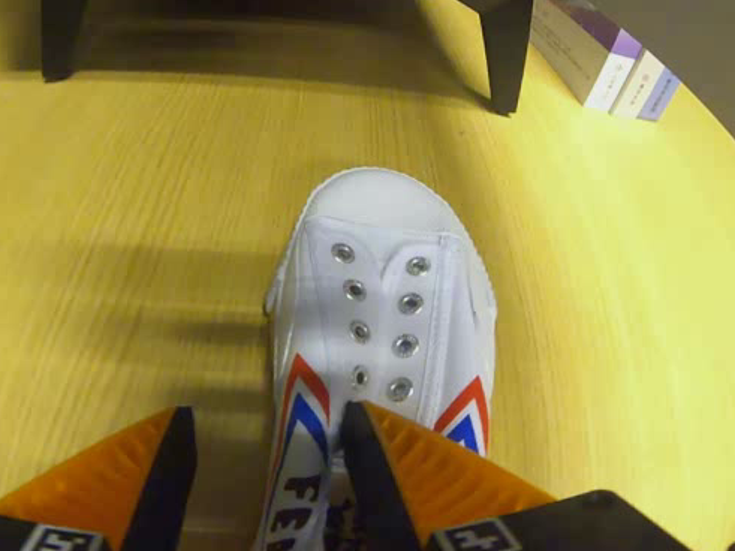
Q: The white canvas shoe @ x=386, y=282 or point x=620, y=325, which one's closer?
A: The nearer one is the white canvas shoe @ x=386, y=282.
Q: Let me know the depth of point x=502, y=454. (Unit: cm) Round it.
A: The depth is 21 cm.
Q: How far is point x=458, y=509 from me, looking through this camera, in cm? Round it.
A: Depth: 10 cm.
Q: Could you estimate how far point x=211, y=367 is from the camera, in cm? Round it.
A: Around 21 cm.
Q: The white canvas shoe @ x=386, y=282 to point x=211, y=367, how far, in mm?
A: roughly 94 mm
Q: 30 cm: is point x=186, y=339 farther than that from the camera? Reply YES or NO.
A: NO
